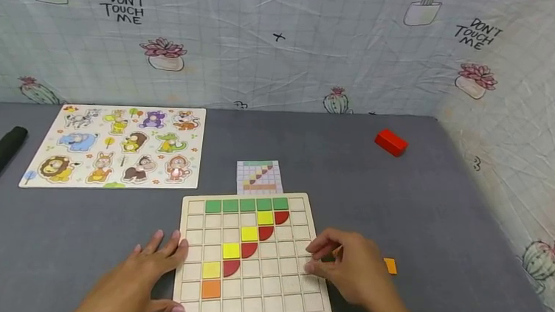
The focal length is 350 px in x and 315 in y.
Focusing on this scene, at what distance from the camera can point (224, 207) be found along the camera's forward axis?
2.007ft

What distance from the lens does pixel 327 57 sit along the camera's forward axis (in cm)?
67.7

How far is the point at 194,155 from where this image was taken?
68.1 cm

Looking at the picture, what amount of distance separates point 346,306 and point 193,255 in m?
0.24

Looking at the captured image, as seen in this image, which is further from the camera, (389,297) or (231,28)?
(231,28)

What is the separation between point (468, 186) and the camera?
70.8 centimetres

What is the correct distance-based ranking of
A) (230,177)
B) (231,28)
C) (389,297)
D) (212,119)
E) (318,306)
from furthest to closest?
(212,119), (230,177), (231,28), (318,306), (389,297)

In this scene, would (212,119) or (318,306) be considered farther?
(212,119)

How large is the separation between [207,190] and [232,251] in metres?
0.13

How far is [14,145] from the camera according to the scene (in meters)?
0.65

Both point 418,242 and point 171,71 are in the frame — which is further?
point 171,71

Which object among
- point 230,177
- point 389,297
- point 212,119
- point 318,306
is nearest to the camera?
point 389,297

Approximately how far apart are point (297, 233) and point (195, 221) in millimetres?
171

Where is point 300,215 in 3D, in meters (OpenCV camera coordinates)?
(0.040, 0.113, 0.618)

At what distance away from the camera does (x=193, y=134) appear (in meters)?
0.71

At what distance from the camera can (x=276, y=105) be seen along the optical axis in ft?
2.56

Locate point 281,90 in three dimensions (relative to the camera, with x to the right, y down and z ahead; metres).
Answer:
(0.009, -0.158, 0.740)

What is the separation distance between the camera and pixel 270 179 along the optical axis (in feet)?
2.18

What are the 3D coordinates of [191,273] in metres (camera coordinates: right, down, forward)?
(-0.129, 0.192, 0.534)

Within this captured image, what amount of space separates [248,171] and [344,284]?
300 mm

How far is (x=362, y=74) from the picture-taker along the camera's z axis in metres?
0.72

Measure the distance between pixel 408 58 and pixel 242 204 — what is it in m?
0.46

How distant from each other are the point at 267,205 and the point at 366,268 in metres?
0.23
